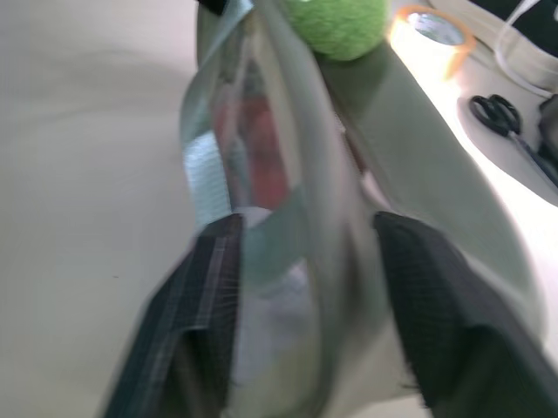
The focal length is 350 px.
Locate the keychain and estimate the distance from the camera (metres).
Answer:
[336,23], 0.129 metres

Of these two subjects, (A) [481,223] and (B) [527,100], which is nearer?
(A) [481,223]

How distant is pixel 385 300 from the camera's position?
0.292 feet

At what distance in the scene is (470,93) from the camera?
0.430 metres

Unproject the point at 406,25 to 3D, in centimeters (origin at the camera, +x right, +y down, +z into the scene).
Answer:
(15.3, -21.2, 39.5)

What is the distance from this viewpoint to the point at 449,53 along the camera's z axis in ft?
1.276

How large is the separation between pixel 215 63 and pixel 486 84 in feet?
1.344

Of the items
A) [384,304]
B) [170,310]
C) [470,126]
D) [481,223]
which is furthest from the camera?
[470,126]

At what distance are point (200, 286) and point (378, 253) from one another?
51 mm

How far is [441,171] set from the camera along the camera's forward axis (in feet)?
0.425

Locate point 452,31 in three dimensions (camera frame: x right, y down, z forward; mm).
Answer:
(217, -217, 416)

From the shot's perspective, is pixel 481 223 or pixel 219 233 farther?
pixel 481 223

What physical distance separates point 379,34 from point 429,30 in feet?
1.170

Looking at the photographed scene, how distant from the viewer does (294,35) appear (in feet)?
0.434

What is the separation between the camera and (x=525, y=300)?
0.104m

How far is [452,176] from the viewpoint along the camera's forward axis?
5.01 inches

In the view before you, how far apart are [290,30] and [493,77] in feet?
1.466

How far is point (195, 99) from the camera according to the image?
213 millimetres
